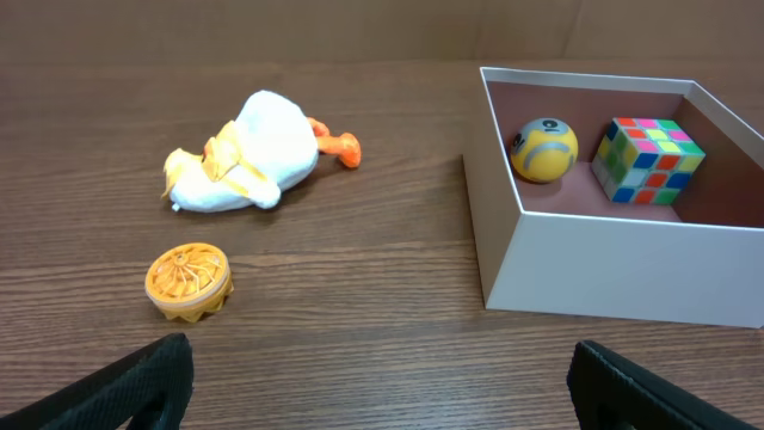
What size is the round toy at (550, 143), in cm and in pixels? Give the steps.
Physical size ≈ 5.6 cm
Edge pixels: (520, 174), (567, 127)
Size in pixels = √((567 − 520)² + (174 − 127)²) = 66 px
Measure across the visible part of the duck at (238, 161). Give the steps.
Physical size ≈ 14.9 cm
Edge pixels: (164, 197), (320, 123)
Size in pixels = √((320 − 164)² + (197 − 123)²) = 173 px
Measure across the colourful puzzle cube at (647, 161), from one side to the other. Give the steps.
Physical size ≈ 7.6 cm
Edge pixels: (646, 203), (650, 120)
Size in pixels = √((650 − 646)² + (203 − 120)²) = 83 px
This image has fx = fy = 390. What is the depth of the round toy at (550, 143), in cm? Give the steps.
Distance from the camera = focal length × physical size / size in pixels = 390 × 5.6 / 66 = 33.1 cm
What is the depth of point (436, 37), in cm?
56.7
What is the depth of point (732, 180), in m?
0.291
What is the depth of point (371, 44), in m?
0.562
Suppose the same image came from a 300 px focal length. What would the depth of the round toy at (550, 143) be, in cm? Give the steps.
Distance from the camera = focal length × physical size / size in pixels = 300 × 5.6 / 66 = 25.5 cm
